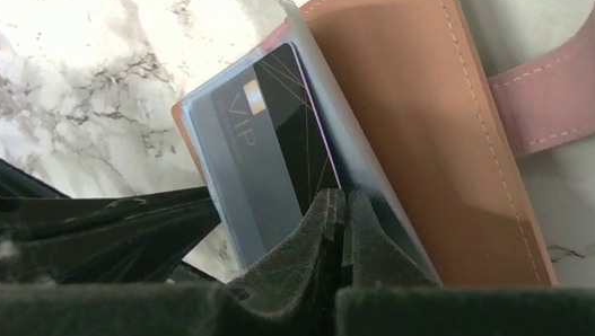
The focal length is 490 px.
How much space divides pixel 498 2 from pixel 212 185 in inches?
5.39

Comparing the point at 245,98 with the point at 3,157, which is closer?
the point at 245,98

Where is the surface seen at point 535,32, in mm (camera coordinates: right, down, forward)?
(59, -34, 114)

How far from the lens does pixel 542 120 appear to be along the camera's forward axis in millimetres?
114

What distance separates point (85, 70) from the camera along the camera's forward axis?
11.51 inches

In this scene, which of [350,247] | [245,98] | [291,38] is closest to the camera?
[350,247]

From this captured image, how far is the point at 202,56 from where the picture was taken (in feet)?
0.695

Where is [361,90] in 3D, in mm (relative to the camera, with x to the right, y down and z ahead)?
(18, -22, 137)

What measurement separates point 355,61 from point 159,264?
13.5 centimetres

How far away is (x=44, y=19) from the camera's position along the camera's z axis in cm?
30.6

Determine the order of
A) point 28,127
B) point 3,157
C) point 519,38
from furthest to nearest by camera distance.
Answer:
point 3,157
point 28,127
point 519,38

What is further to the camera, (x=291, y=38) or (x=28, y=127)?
(x=28, y=127)

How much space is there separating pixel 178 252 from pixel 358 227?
13.6 cm

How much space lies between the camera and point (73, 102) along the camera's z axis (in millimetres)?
317

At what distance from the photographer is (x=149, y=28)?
0.232 meters

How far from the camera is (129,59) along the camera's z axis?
0.254 m

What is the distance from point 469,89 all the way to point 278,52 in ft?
0.214

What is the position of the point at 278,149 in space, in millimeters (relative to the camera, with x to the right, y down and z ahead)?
(-6, -6, 169)

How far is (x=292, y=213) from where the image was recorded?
0.581ft

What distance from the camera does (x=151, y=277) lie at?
0.740 ft

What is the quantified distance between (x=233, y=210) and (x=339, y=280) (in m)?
0.127

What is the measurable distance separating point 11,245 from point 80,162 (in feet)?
0.559

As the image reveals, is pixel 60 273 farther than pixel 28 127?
No
